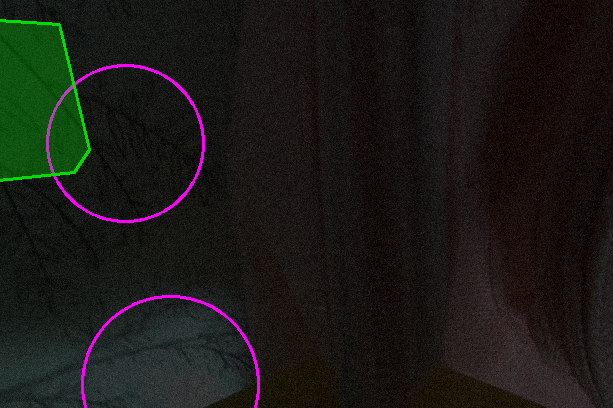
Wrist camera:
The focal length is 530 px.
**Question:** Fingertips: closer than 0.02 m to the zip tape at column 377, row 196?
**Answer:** No

